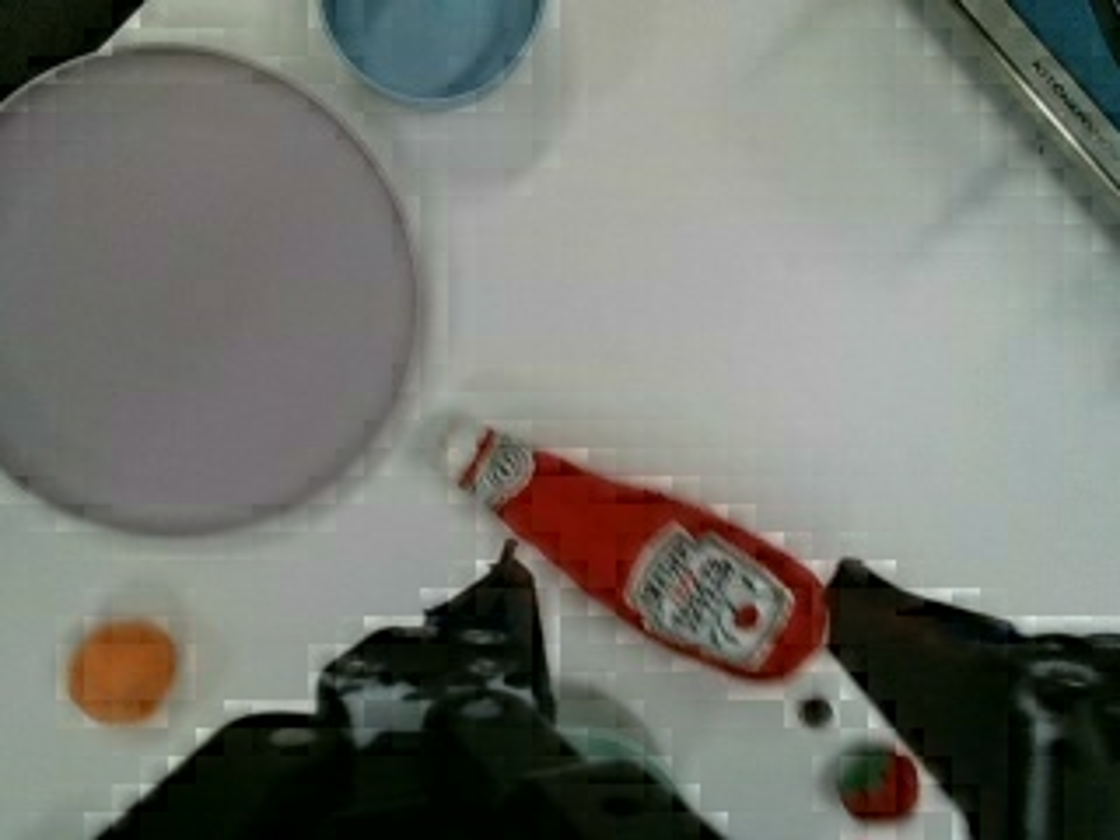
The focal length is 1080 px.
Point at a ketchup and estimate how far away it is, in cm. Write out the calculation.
Pixel: (701, 586)
Endpoints: (449, 451), (816, 647)
Span in pixels = √((816 - 449)² + (647 - 451)²) = 416 px
True span ≈ 19.8 cm
Distance from the camera = focal length × true span / span in pixels = 1080 × 19.8 / 416 = 51.4 cm
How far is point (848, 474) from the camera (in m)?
0.563
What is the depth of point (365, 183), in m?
0.549
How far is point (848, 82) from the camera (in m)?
0.572
